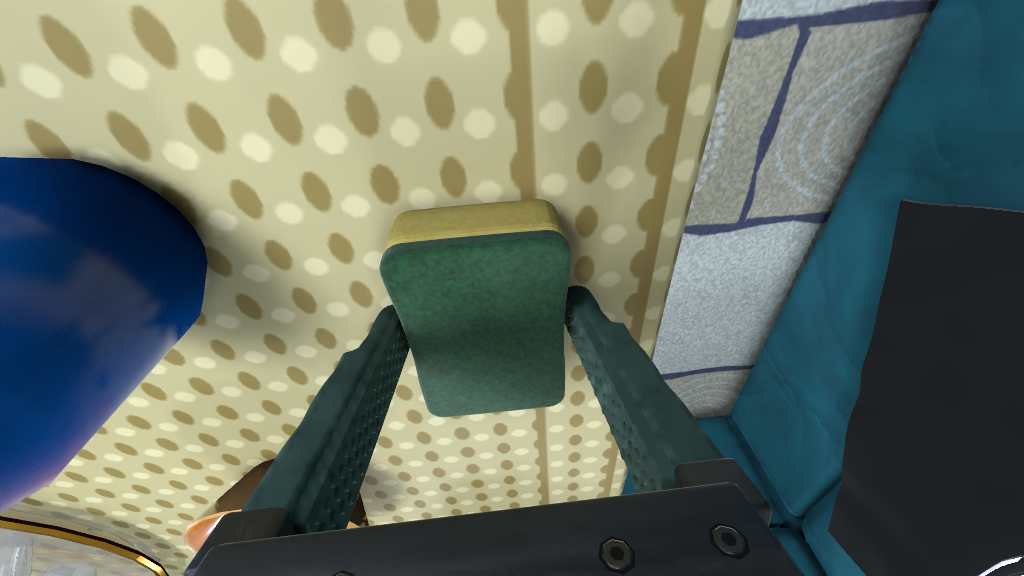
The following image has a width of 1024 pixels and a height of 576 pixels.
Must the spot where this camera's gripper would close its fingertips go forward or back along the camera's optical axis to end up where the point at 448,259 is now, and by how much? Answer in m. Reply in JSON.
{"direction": "back", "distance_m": 0.044}

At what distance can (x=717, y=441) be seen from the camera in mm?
982

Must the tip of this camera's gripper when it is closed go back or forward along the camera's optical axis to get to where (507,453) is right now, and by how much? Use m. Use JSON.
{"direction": "forward", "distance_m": 0.101}

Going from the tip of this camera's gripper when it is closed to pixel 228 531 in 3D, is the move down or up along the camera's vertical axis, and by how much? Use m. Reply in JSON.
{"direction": "down", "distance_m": 0.032}

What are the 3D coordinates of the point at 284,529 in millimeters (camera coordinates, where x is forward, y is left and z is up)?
(68, 41, -44)

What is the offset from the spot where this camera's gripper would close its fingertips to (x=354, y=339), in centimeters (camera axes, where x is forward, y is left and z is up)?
(1.9, 6.7, -1.5)

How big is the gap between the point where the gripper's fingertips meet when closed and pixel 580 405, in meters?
0.11

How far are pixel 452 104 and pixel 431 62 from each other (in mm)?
13

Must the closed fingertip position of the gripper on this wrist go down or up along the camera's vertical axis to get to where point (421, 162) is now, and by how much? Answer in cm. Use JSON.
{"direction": "up", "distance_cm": 5.5}

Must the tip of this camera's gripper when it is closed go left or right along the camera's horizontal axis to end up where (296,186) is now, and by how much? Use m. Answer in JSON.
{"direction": "left", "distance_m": 0.067}

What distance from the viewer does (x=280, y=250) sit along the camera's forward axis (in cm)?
15.2

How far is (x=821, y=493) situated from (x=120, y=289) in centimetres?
104.3

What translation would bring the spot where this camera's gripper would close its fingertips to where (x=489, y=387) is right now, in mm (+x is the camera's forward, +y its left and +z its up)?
(1, -1, -33)

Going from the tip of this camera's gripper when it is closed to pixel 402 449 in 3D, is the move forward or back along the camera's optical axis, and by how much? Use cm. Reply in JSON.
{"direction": "forward", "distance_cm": 8.7}

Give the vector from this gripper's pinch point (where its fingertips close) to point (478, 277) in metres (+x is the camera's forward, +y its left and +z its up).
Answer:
(-0.038, 0.001, 0.014)

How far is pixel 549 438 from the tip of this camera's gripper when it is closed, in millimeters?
136

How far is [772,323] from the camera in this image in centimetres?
84.4

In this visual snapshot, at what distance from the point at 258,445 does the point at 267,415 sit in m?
0.04

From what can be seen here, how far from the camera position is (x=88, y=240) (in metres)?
0.10

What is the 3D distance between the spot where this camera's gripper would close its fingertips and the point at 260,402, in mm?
147
